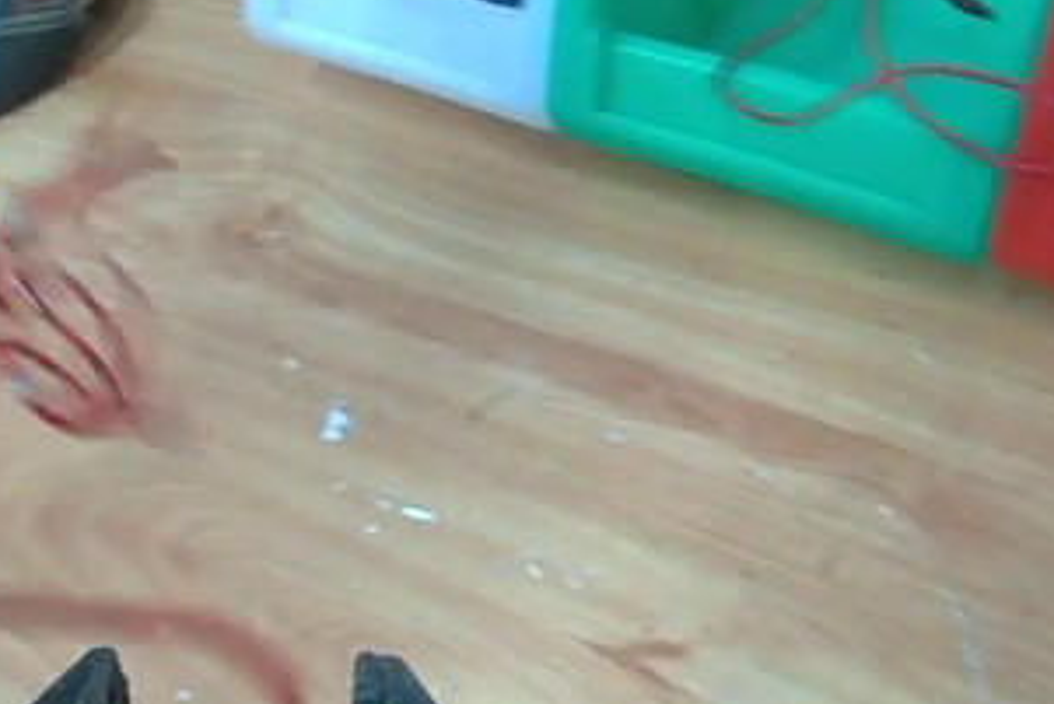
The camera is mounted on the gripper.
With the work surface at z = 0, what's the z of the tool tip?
8 inches.
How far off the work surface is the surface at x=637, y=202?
0 inches.
